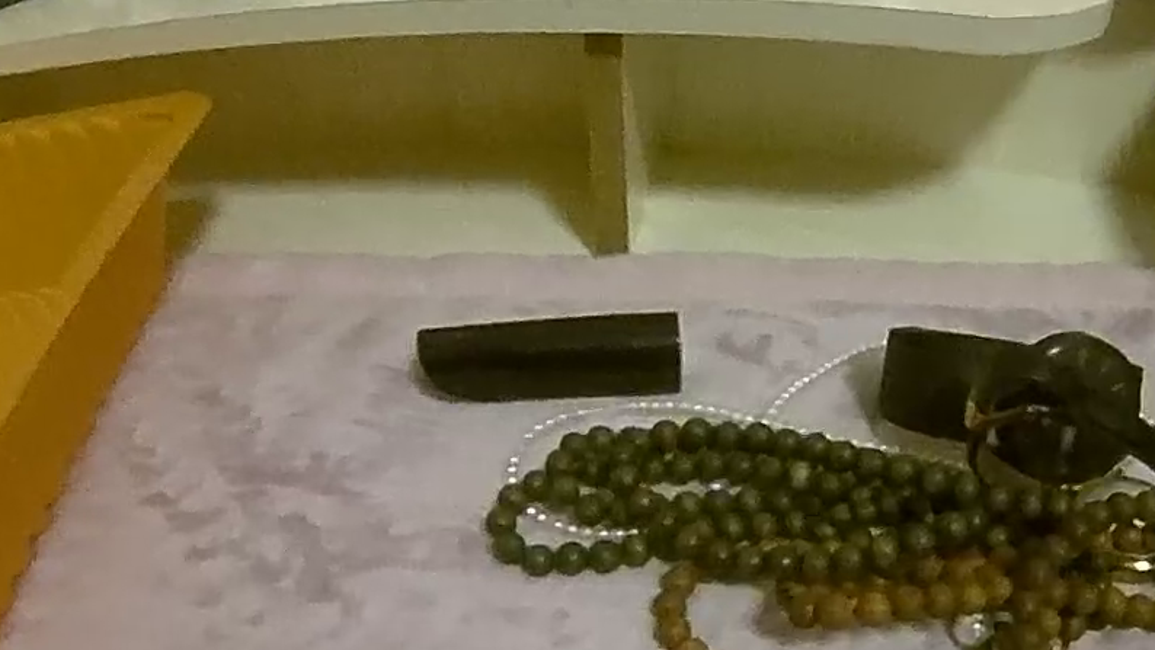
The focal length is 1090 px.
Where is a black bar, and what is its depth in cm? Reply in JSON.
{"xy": [554, 356], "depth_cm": 30.7}
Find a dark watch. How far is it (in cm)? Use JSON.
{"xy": [1062, 418], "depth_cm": 25.2}
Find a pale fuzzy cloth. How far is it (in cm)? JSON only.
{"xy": [338, 560], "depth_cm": 27.0}
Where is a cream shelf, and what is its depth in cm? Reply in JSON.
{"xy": [541, 10], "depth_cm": 31.5}
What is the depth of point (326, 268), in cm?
36.7
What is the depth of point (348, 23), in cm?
32.3
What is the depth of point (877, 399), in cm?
31.4
